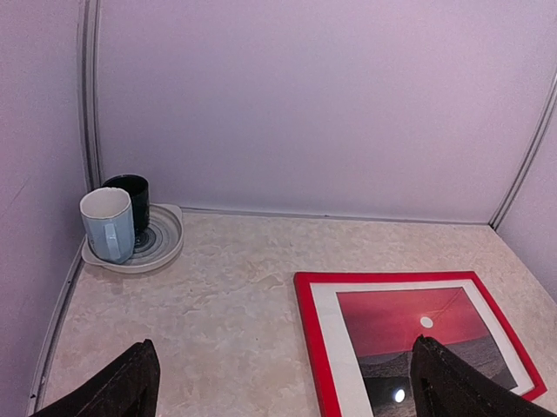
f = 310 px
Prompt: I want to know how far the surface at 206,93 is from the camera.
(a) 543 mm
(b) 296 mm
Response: (a) 543 mm

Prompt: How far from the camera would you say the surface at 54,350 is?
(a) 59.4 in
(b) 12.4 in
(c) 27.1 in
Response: (b) 12.4 in

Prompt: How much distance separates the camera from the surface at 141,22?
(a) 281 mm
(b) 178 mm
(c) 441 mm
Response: (c) 441 mm

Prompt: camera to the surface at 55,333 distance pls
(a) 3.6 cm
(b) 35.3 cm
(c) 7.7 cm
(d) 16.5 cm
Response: (b) 35.3 cm

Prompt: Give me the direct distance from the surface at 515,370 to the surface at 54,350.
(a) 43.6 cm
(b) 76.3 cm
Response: (b) 76.3 cm

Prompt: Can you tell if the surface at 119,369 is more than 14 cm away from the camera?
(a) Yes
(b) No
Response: (b) No

